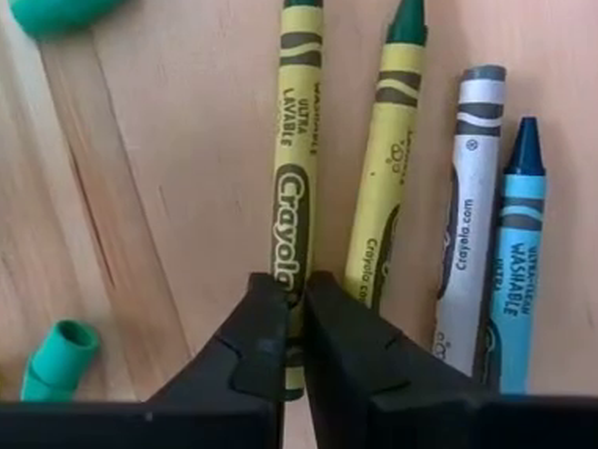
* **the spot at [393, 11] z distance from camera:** 10 centimeters
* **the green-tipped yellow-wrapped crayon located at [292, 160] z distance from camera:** 10 centimeters
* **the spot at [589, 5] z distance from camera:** 11 centimeters
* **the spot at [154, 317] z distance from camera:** 11 centimeters
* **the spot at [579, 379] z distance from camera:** 12 centimeters
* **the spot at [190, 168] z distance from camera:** 10 centimeters
